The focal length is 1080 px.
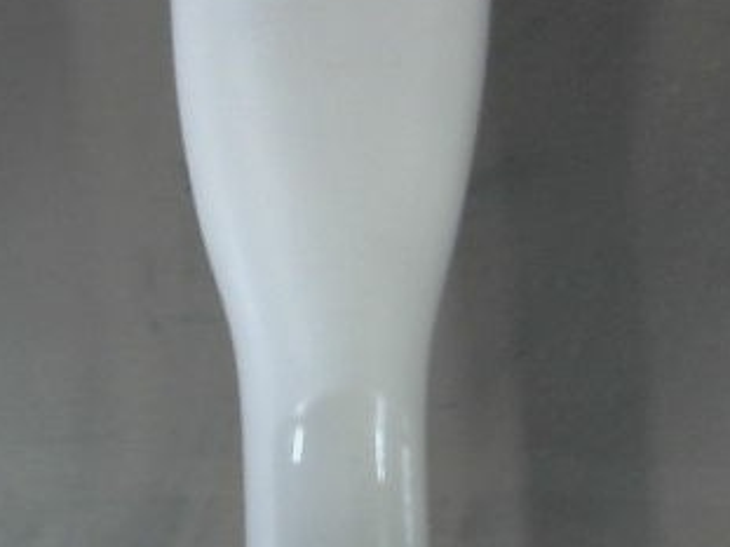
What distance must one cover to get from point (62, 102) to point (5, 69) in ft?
0.04

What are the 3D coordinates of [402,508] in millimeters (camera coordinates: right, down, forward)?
(5, 29, 135)

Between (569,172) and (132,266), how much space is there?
98mm

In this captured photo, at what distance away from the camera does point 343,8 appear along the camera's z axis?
0.13 metres

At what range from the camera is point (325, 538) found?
0.432ft

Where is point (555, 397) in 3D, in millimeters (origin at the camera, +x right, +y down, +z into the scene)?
(43, 28, 249)

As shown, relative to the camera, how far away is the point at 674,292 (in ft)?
0.82

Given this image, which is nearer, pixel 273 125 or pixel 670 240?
pixel 273 125

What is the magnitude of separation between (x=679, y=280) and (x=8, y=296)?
0.15m

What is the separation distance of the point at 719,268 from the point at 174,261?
0.397ft

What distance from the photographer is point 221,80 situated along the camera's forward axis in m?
0.14

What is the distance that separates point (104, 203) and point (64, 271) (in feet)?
0.06

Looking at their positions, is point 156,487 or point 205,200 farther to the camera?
point 156,487

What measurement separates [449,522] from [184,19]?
0.15 m

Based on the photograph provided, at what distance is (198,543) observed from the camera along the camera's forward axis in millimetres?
245

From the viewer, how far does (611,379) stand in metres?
0.25

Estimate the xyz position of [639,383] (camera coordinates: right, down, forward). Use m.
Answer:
(0.062, 0.025, 0.251)

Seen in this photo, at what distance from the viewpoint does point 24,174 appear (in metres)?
0.23

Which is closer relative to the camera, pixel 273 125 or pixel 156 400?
pixel 273 125

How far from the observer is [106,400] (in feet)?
0.79

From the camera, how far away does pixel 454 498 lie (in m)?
0.25
